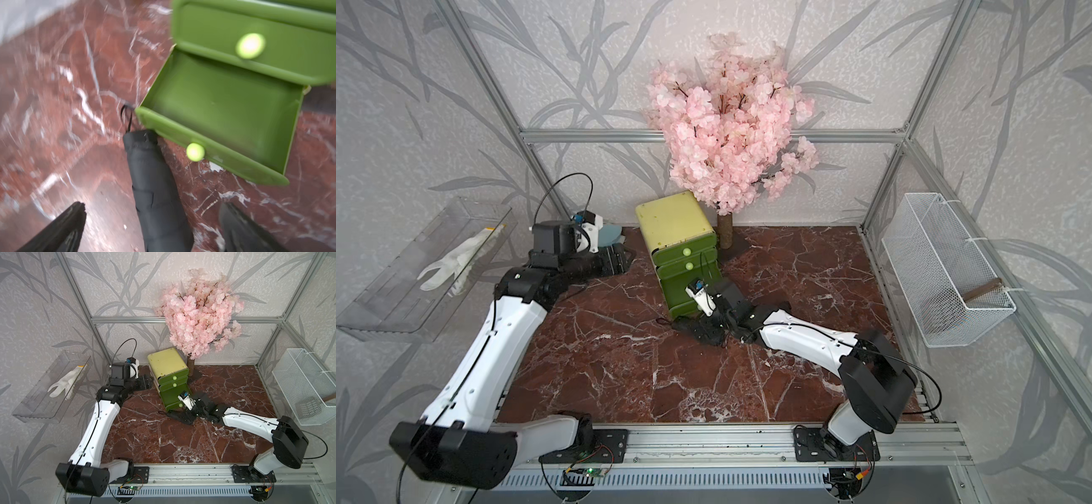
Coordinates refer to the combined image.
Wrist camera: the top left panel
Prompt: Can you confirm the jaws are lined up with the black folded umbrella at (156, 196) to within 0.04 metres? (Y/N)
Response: N

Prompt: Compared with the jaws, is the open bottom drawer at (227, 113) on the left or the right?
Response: Right

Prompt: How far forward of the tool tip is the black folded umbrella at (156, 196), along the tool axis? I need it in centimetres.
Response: About 5.4 centimetres

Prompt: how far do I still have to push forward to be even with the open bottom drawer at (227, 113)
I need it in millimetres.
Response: About 165 millimetres

